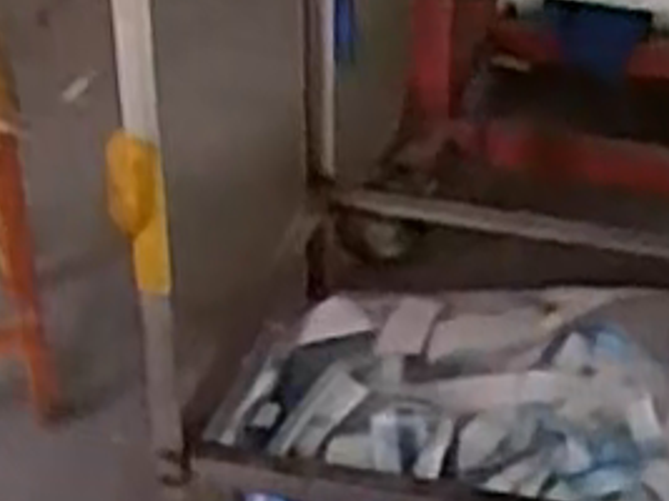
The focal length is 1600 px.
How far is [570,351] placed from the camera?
179.7 cm

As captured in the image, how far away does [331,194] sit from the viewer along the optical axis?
6.784 feet

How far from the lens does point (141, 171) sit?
152.8cm

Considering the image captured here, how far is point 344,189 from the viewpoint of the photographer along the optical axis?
2.08 meters

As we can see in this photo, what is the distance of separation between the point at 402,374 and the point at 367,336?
11.2 centimetres

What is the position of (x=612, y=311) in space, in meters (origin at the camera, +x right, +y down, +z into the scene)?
(0.331, 0.072, 1.881)

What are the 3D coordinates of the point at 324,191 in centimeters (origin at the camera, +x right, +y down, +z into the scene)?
(-1.2, -7.6, 209.5)

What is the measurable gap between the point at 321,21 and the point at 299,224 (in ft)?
0.90

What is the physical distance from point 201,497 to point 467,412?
1.015 ft

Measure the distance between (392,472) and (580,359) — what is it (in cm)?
25.5

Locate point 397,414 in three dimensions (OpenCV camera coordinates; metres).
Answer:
(0.069, 0.181, 1.756)

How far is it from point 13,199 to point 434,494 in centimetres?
74.4

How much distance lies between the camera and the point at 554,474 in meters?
1.69

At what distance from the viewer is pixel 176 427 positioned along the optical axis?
173.8cm

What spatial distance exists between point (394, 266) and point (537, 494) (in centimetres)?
57.4

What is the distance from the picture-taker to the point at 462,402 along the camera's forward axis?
5.794 ft

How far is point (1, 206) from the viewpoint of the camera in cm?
212.8

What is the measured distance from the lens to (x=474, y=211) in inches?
79.72
